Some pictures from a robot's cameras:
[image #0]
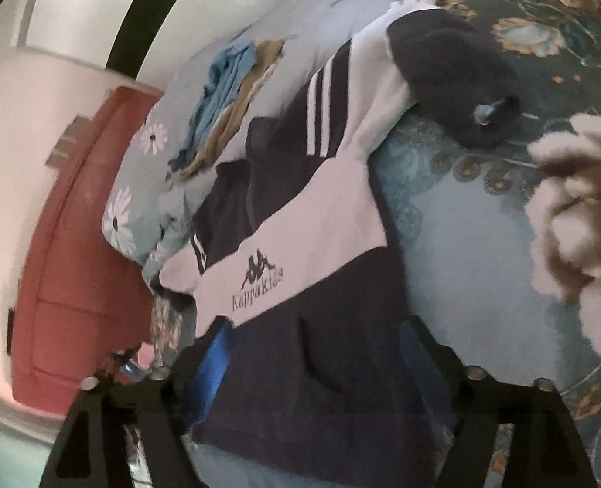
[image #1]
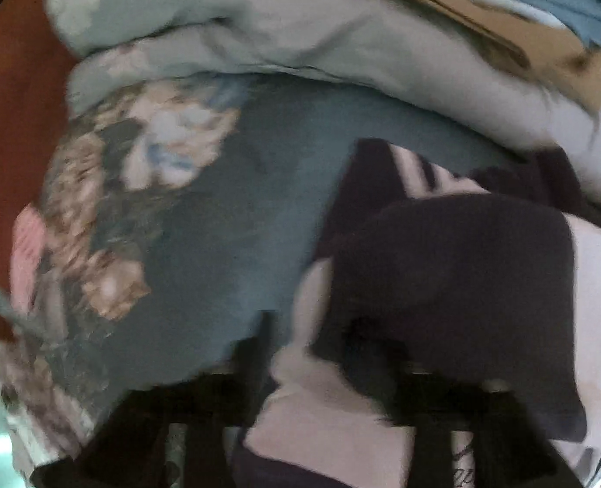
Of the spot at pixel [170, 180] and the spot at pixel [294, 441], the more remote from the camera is the spot at pixel [170, 180].
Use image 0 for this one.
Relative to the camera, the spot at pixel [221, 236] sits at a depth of 0.464 metres.
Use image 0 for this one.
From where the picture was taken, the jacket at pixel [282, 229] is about 0.329 metres away.
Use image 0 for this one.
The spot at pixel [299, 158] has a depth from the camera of 0.322 metres.
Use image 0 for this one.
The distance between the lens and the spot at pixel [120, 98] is 1.181 metres.
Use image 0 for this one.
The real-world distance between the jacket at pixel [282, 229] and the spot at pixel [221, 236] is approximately 0.181 metres.
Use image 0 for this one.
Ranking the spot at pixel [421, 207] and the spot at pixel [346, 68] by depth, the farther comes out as the spot at pixel [346, 68].
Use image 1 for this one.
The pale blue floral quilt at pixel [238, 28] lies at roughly 0.166 metres from the camera.
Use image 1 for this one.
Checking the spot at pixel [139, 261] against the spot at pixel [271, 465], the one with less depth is the spot at pixel [271, 465].
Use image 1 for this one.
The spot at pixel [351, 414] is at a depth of 0.164 metres.
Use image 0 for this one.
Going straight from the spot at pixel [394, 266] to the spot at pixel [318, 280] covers 0.080 metres.
